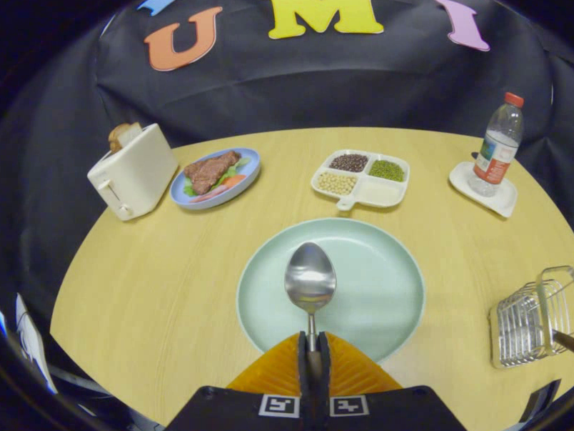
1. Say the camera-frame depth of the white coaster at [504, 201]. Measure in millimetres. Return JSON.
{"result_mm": 279}
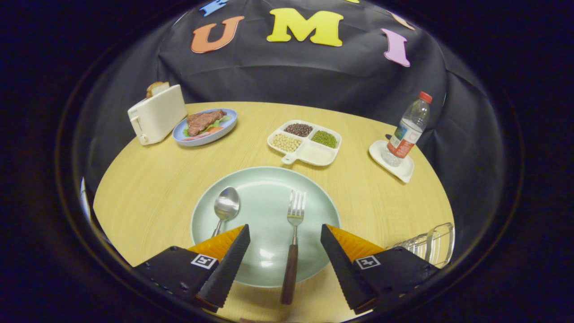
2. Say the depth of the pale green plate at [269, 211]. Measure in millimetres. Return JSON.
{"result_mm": 206}
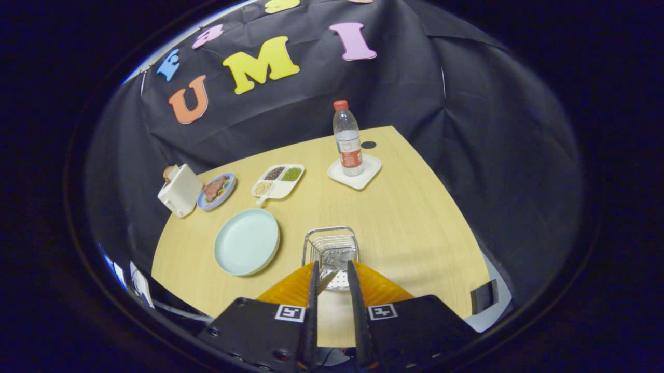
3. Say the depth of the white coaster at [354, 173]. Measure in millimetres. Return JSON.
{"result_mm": 454}
